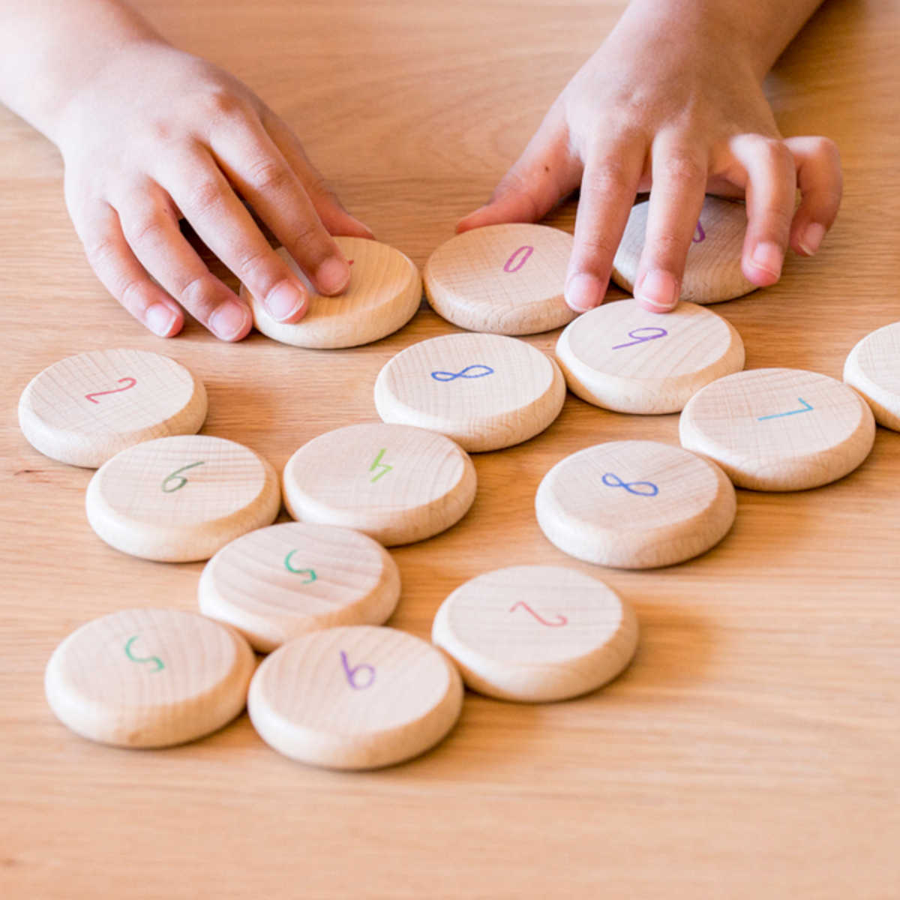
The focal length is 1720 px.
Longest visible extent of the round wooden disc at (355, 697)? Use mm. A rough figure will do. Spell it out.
Fifty-five millimetres

